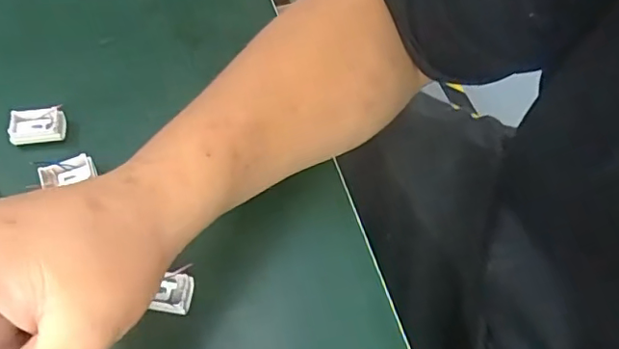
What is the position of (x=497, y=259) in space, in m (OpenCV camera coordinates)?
(0.121, 0.055, 0.361)

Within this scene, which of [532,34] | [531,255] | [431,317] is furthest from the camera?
[431,317]

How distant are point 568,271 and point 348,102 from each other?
15.0cm

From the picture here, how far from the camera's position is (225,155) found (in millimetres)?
260

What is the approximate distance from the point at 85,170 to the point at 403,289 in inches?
9.65

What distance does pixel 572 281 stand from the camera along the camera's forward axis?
0.30 metres

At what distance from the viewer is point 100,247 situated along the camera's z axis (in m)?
0.20

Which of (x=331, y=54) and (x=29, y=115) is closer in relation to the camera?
(x=331, y=54)

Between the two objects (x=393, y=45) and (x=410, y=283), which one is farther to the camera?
(x=410, y=283)

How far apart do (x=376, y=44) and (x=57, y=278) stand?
220mm

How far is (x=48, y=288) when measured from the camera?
0.619ft

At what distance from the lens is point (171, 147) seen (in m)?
0.26

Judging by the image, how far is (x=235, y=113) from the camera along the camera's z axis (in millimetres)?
278

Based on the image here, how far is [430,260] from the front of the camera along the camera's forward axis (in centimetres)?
41.9

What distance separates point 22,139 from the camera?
0.35 meters

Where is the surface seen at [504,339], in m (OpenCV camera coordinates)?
(0.123, 0.104, 0.355)

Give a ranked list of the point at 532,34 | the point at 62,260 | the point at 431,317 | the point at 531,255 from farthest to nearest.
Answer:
the point at 431,317 → the point at 531,255 → the point at 532,34 → the point at 62,260

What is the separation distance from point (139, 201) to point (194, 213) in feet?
0.10

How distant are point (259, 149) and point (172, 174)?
52 mm

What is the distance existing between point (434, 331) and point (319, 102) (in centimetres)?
19.0

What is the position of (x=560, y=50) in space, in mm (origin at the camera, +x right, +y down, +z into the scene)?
(126, -63, 280)

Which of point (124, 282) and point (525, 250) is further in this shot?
point (525, 250)

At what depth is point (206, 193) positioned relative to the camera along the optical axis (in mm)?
251
